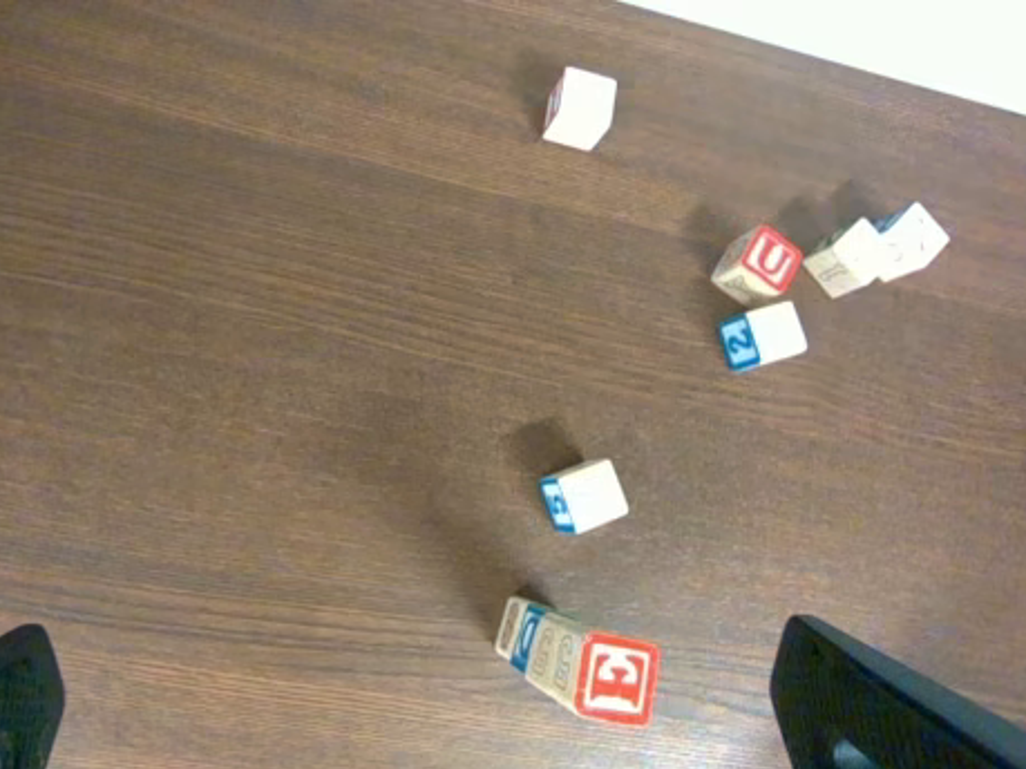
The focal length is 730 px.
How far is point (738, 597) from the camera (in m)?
0.410
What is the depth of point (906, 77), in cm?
48.3
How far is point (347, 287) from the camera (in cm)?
39.8
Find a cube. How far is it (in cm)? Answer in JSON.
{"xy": [582, 99], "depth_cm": 40.5}
